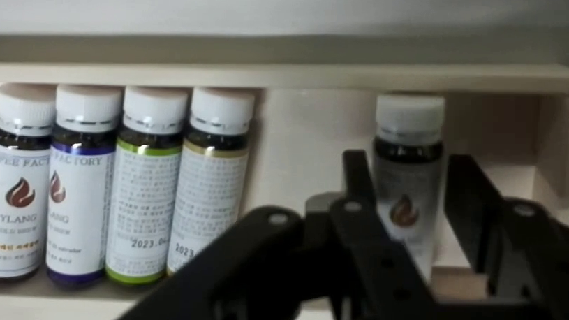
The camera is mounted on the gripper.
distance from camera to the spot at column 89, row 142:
19.0 centimeters
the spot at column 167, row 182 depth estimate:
19.1 centimeters
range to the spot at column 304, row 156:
19.8 centimeters
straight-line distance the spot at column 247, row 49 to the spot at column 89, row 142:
6.6 centimeters
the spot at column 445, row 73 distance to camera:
16.0 centimeters
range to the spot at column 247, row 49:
19.1 centimeters
